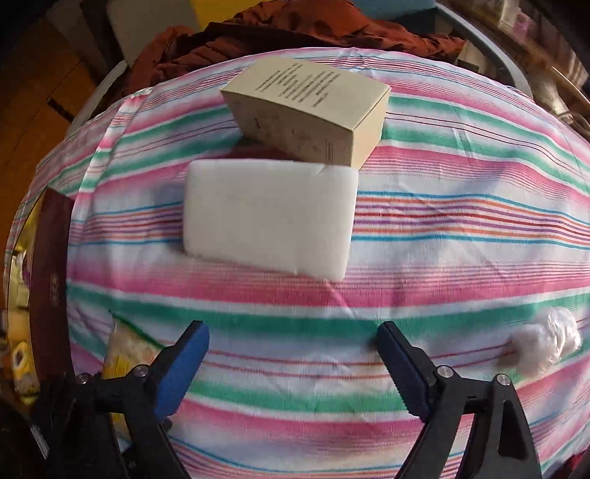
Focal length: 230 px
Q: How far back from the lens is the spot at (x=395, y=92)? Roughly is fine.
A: 16cm
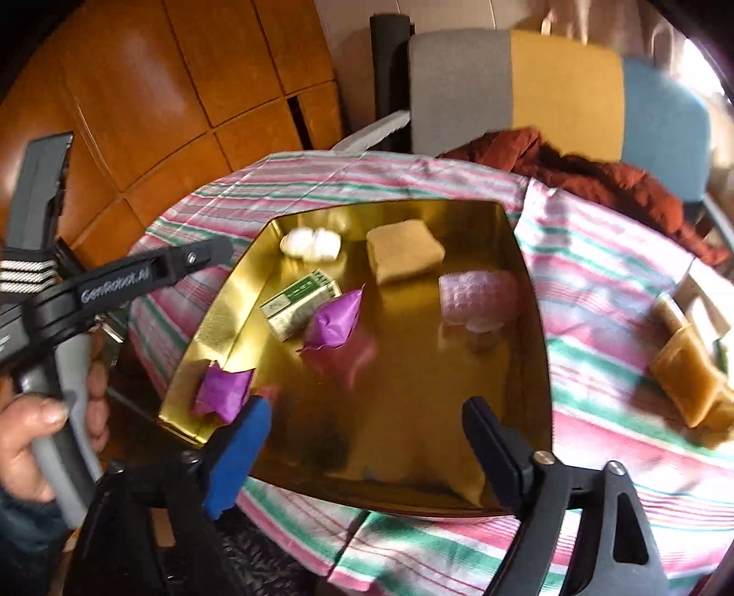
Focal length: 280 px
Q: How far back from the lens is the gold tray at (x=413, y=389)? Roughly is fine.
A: 21cm
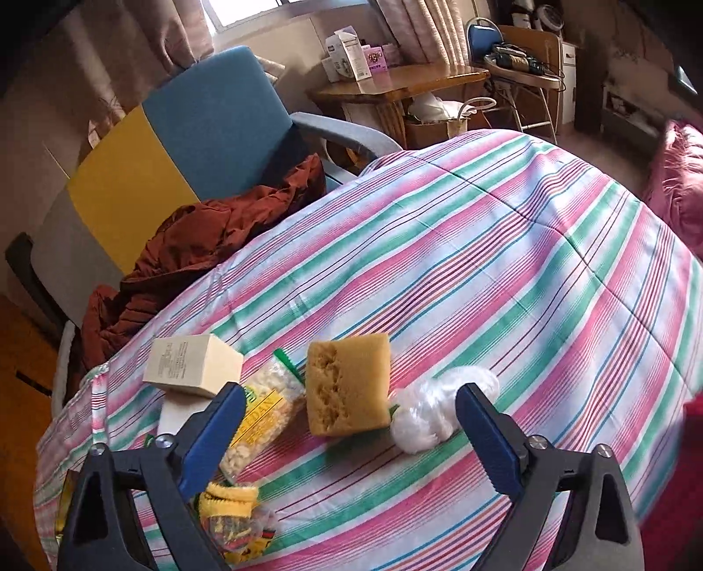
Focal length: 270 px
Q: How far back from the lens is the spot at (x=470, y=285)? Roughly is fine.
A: 22cm
